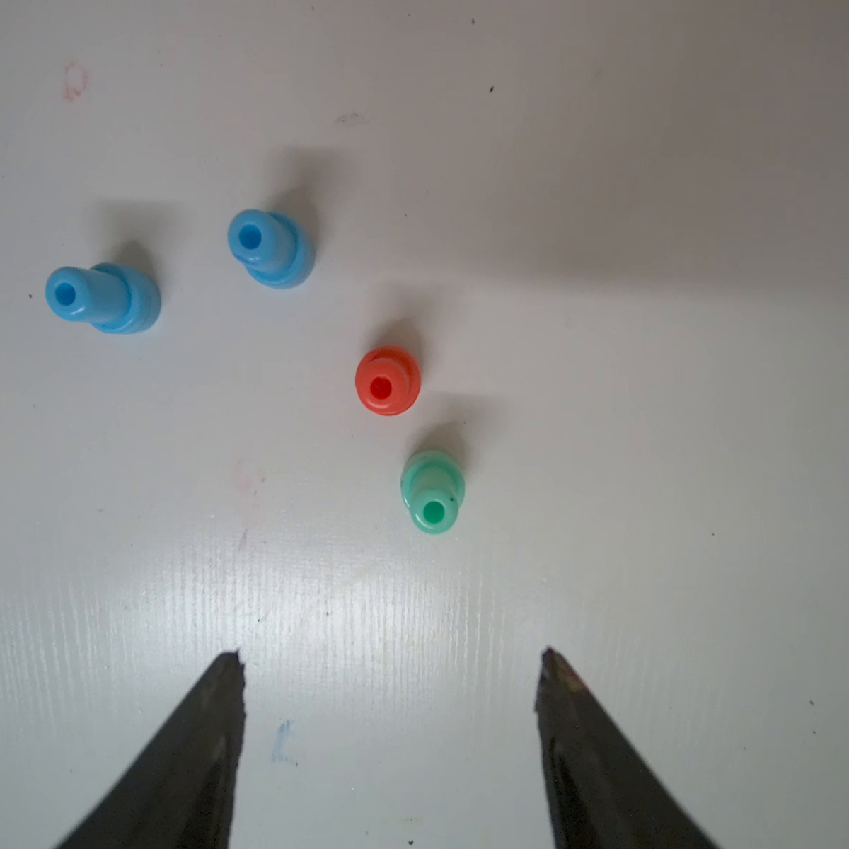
How big is the gap between the gripper tips and the red cap at (385, 376)? In mm, please. 96
do i go right to grab the green mushroom-shaped plastic stamp at (432, 475)? Write 1 for yes and 0 for no. 1
Checking: how far is the green mushroom-shaped plastic stamp at (432, 475) from my camera right now? In mm, please. 184
